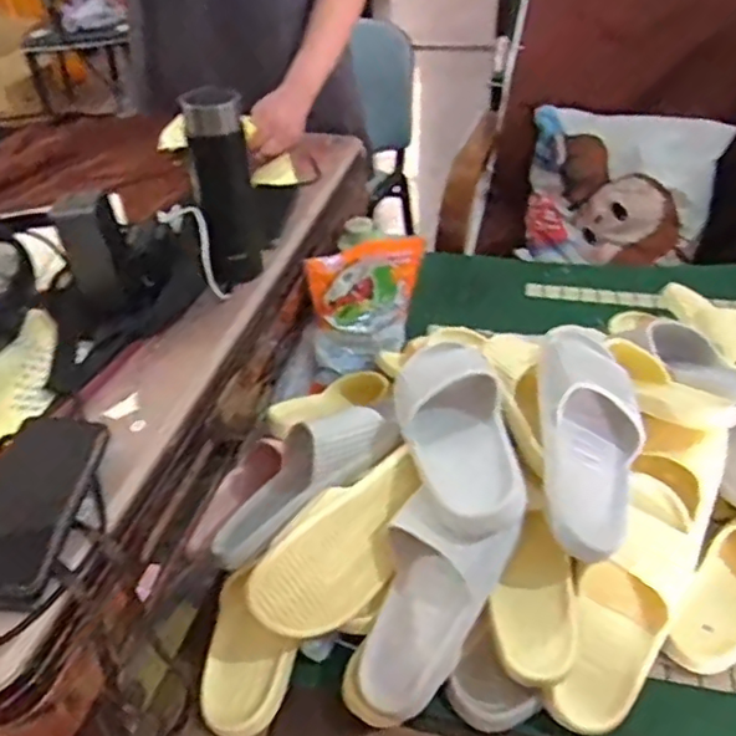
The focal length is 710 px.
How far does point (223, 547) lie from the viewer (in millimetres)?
752

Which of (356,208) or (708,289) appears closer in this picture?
(356,208)

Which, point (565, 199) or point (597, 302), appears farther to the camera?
point (565, 199)

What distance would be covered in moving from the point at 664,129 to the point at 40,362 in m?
1.350

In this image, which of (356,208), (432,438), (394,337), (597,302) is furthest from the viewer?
(597,302)

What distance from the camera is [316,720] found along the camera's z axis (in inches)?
27.51

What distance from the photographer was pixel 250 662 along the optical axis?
0.737 metres

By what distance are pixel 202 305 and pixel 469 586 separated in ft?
1.370

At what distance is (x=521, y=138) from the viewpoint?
1539 millimetres

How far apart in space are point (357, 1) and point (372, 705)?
1005 millimetres

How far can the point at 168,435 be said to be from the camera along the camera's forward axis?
0.686 m

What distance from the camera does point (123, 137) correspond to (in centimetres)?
117.5

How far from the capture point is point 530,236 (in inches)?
63.56

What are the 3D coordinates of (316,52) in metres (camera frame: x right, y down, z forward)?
(-0.079, -0.485, 1.099)

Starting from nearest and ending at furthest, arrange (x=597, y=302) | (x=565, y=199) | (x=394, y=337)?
1. (x=394, y=337)
2. (x=597, y=302)
3. (x=565, y=199)

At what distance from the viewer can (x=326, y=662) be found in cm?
74.8

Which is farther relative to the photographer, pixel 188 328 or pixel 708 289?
pixel 708 289

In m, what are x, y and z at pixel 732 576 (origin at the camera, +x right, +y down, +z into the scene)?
(0.412, 0.235, 0.806)

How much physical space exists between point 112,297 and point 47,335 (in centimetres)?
7.9

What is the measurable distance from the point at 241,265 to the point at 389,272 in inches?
9.91

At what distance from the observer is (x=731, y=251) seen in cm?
154.8

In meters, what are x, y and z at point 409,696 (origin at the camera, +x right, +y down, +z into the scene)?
(0.037, 0.294, 0.637)

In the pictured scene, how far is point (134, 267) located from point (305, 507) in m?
0.316
